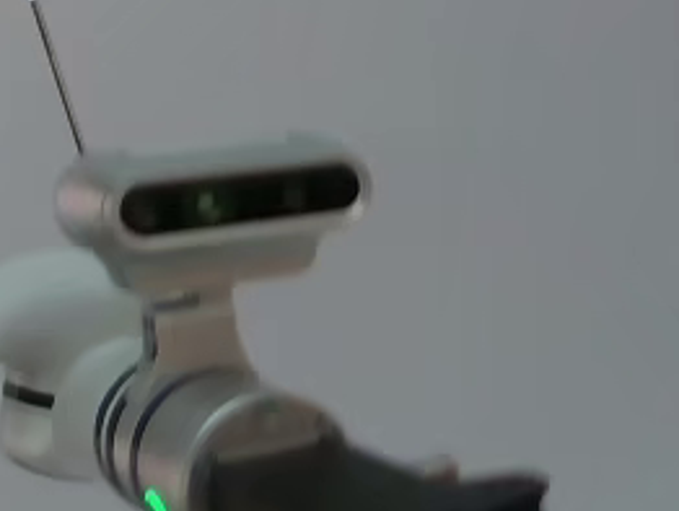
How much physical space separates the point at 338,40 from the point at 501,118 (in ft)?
0.36

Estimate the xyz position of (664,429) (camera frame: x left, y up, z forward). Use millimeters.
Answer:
(-207, -110, 984)

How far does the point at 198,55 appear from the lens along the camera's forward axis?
0.92m

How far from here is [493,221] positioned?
3.144 ft

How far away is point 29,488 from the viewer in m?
0.91

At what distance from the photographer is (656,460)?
98.2cm

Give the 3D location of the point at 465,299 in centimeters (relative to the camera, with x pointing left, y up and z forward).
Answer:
(-7.7, -2.7, 95.6)

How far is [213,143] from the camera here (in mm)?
925

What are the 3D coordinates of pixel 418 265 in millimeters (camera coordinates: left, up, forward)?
(-48, -6, 949)

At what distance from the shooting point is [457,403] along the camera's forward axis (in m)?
0.95

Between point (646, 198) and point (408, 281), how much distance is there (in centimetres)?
16.2

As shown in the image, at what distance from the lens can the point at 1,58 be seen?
2.967ft

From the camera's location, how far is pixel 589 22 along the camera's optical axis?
96.8cm

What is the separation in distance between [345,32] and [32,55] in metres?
0.18

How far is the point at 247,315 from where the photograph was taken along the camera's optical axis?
0.93 m
